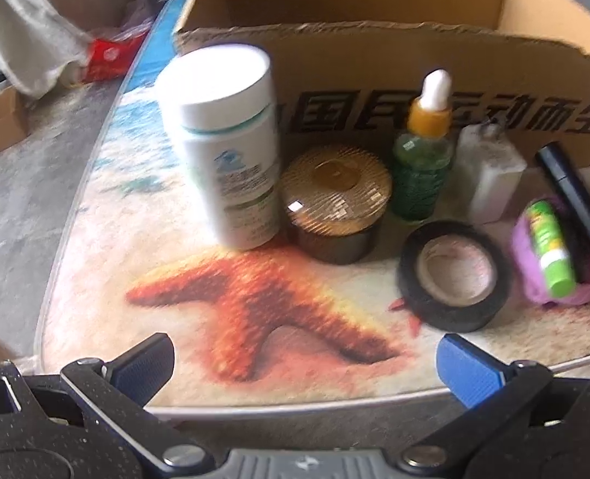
Which one's further back, point 246,402 or point 535,107? Tell me briefly.
Probably point 535,107.

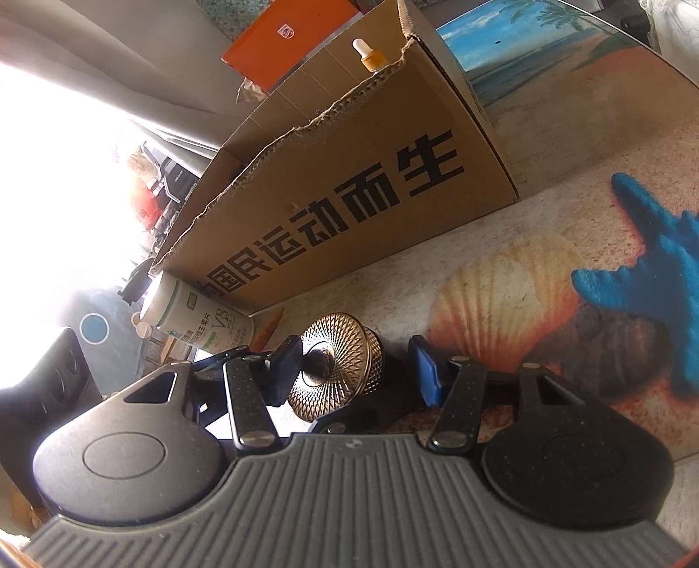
Which one's further back, point 159,142 or point 520,10? Tell me briefly.
Probably point 159,142.

